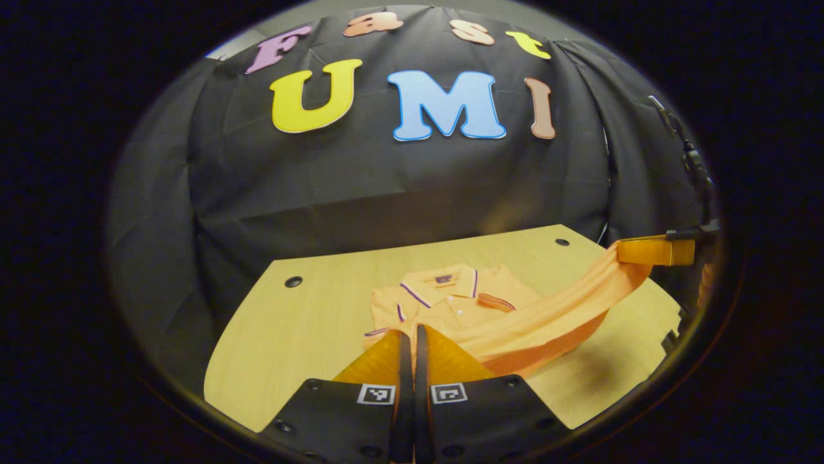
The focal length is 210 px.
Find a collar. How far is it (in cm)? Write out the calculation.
Location: (419, 281)
Endpoints: (408, 292), (477, 280)
Apparent span = sqrt((477 - 408)**2 + (292 - 280)**2) = 70 px
Real span ~ 15.3 cm
Distance from the camera = focal length * real span / apparent span = 210 * 15.3 / 70 = 45.9 cm
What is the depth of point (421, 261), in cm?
53.5
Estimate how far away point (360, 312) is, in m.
0.371
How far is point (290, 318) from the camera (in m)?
0.347
